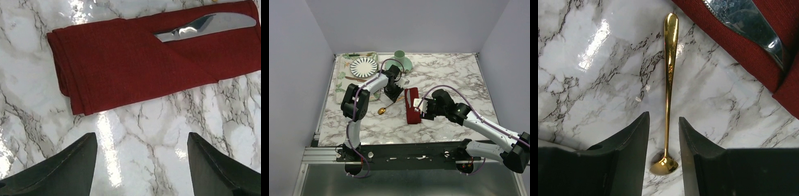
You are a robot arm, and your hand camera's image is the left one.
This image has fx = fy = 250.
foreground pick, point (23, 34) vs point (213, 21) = point (23, 34)
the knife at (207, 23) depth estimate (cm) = 28.6
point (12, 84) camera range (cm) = 25.1
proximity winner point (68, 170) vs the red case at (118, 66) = point (68, 170)
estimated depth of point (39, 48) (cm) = 25.5
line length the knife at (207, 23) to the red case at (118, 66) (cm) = 12.0
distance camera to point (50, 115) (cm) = 26.4
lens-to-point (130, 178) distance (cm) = 29.5
